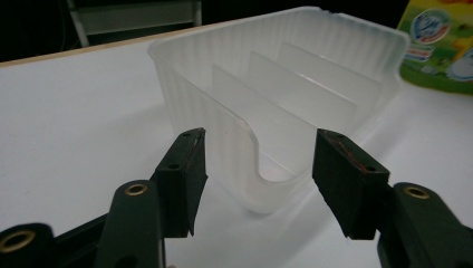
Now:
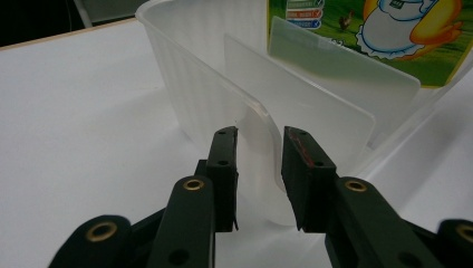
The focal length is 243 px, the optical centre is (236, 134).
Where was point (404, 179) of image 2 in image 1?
hidden
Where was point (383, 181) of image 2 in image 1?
hidden
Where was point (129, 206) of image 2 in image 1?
hidden
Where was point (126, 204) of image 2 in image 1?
hidden
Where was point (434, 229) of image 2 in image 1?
hidden
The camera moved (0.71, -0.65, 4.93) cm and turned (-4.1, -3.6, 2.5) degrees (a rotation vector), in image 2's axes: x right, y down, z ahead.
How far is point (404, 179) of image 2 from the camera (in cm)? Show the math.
Match in image 1: hidden, so can't triangulate
Depth ≈ 17.0 cm
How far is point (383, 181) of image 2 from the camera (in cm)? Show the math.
Match in image 1: hidden, so can't triangulate
Depth ≈ 16.8 cm
